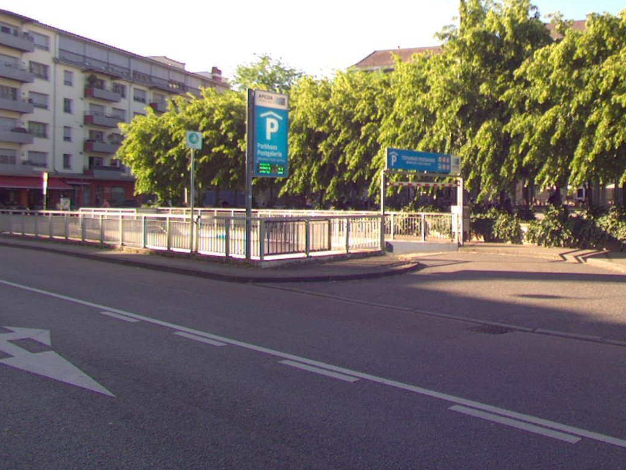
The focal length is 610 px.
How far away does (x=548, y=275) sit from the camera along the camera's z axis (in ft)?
39.7

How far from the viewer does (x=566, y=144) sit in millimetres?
16076

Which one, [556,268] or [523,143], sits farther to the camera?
[523,143]

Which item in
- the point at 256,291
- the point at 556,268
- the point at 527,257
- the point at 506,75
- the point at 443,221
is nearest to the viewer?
the point at 256,291

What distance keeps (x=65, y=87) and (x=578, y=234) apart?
201ft

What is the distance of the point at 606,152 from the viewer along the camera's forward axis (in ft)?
50.0

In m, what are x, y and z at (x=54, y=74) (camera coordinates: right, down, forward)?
(-25.50, -15.66, 64.04)

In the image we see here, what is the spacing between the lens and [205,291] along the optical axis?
36.7ft

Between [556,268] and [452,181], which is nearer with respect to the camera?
[556,268]

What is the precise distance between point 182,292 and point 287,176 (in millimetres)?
4904

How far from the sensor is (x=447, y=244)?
1921 cm

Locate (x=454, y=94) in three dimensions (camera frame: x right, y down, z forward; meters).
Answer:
(4.64, -4.46, 19.10)

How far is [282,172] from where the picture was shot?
590 inches

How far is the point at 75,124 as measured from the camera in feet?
220

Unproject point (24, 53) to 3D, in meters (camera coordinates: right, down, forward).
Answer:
(-26.26, -16.44, 59.35)

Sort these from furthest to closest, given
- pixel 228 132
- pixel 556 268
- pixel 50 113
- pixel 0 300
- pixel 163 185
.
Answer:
pixel 50 113
pixel 163 185
pixel 228 132
pixel 556 268
pixel 0 300

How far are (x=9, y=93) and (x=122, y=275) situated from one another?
5363cm

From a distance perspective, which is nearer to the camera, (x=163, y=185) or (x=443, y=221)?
(x=443, y=221)

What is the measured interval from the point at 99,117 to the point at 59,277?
200ft

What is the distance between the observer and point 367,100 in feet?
87.0

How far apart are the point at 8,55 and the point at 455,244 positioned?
2135 inches

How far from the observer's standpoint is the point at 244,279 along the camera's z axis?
12546mm

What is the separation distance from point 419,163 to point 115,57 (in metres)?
62.3
